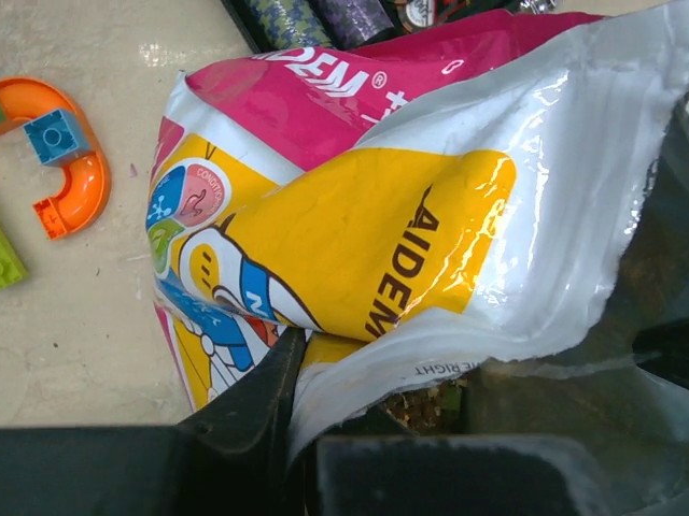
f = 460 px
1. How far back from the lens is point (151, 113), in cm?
36.7
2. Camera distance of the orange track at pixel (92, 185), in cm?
36.0
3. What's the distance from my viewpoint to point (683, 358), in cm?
14.3
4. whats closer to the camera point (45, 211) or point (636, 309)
point (636, 309)
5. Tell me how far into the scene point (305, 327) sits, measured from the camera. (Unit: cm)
12.6
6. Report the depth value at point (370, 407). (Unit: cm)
8.4
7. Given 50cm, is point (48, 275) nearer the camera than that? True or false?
True
